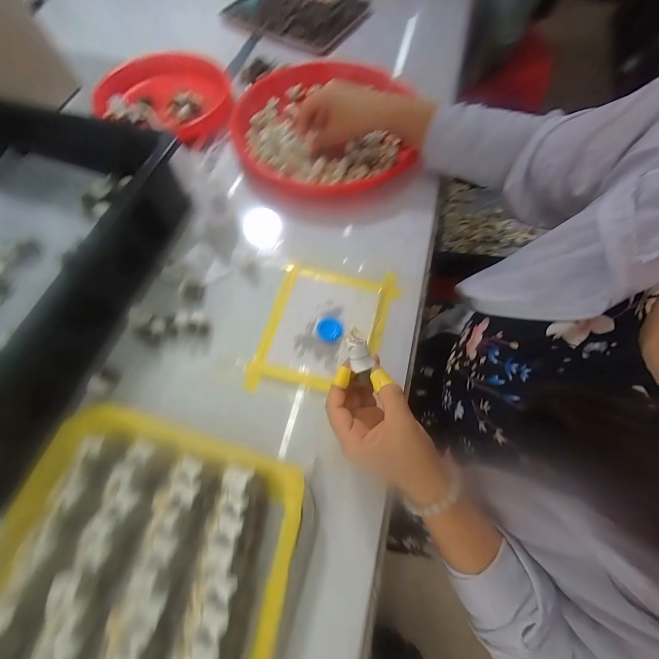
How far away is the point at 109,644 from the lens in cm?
22.3

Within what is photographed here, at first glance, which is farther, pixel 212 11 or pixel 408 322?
pixel 212 11

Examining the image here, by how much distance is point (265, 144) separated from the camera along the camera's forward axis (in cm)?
43.1

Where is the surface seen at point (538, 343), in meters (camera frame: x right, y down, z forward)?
(0.174, 0.012, 0.244)

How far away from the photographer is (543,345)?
0.239 metres

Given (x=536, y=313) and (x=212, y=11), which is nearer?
(x=536, y=313)

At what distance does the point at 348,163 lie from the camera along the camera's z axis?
0.436 m

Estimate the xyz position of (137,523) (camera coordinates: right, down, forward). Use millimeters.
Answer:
(-167, 169, 254)

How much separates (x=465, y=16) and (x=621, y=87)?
5.391ft

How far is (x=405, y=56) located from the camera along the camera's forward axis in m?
0.839

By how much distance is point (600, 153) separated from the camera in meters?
0.251

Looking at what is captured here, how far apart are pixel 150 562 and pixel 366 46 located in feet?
3.339

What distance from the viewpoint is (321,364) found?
0.335 metres

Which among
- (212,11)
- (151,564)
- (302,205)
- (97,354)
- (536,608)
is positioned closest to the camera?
(536,608)

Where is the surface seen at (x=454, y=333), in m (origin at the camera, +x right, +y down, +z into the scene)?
(0.189, 0.006, 0.442)

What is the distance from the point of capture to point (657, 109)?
0.210m

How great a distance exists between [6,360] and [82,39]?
1.443 meters

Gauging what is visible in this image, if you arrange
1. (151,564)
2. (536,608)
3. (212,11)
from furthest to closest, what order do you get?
(212,11), (151,564), (536,608)

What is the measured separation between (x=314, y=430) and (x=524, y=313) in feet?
0.743

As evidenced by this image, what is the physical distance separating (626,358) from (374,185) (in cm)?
33.5

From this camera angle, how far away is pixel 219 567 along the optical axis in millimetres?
241

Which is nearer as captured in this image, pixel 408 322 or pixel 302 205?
pixel 408 322

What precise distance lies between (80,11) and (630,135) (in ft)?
5.137
